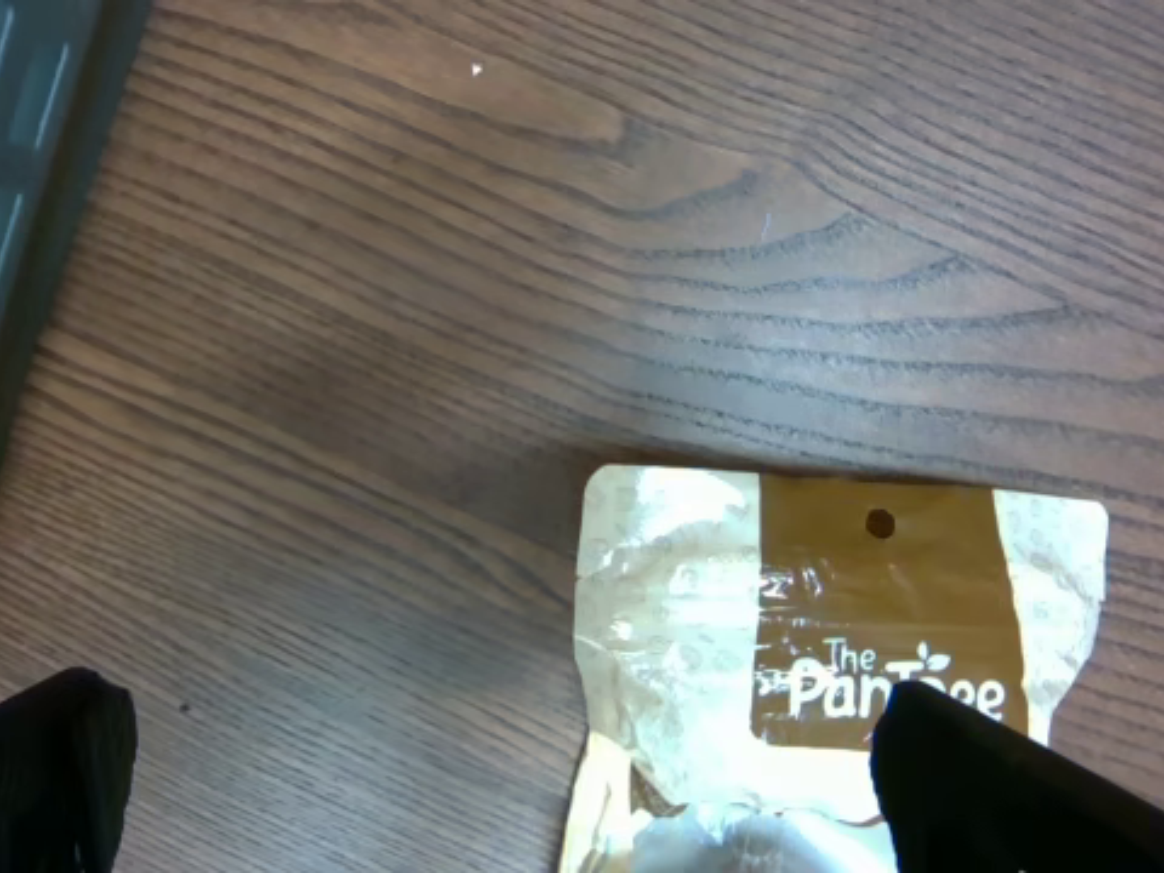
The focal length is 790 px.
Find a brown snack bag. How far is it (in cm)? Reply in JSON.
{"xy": [784, 592], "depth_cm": 18.8}
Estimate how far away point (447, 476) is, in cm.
23.7
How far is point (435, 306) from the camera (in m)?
0.232
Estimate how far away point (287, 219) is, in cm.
23.3
